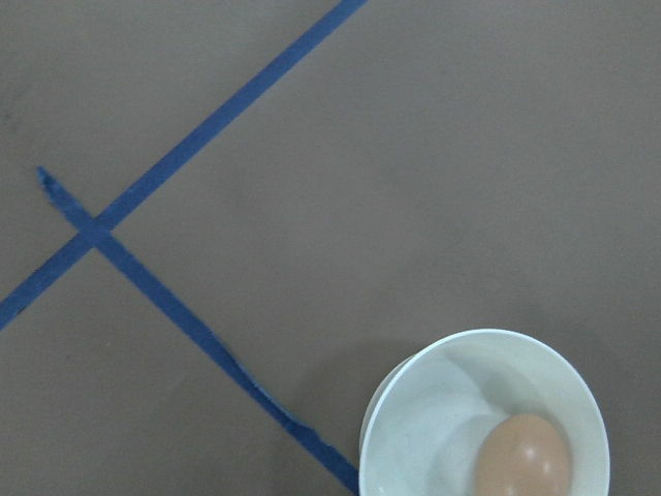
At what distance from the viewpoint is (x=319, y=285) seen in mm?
257

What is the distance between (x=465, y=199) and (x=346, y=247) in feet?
0.251

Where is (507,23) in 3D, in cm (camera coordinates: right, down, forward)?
(11.0, -14.2, 29.9)

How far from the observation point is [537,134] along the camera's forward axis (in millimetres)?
293

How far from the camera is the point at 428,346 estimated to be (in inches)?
10.42

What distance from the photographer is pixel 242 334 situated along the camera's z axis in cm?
24.5

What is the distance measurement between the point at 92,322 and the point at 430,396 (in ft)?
0.576

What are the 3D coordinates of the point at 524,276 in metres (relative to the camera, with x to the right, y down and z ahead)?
(0.112, 0.015, 0.280)

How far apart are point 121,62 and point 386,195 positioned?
158mm

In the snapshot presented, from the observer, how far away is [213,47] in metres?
0.262

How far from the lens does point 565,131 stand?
0.975 ft

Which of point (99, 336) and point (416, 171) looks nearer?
point (99, 336)

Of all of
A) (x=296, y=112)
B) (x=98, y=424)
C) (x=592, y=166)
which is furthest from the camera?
(x=592, y=166)

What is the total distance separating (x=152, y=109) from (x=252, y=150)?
56 mm

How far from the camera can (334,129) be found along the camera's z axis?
0.882 ft

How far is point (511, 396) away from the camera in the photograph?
0.259 m

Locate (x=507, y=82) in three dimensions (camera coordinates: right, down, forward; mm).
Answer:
(108, -103, 294)

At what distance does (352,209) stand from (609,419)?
0.193 metres

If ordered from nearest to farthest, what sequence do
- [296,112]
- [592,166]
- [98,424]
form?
1. [98,424]
2. [296,112]
3. [592,166]

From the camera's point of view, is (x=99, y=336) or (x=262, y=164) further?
(x=262, y=164)

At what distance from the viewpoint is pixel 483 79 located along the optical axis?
11.46 inches

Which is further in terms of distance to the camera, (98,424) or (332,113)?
(332,113)

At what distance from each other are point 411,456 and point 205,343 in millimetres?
123
